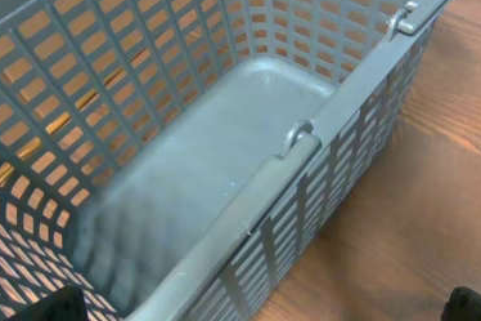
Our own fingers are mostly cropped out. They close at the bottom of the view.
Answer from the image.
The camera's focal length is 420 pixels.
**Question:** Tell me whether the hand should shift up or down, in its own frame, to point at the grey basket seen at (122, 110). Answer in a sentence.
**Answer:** You'd move down.

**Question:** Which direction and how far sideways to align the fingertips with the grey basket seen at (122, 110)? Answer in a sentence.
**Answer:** It comes to 6.0 inches left.

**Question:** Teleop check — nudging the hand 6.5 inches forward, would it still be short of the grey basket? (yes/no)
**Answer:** Yes

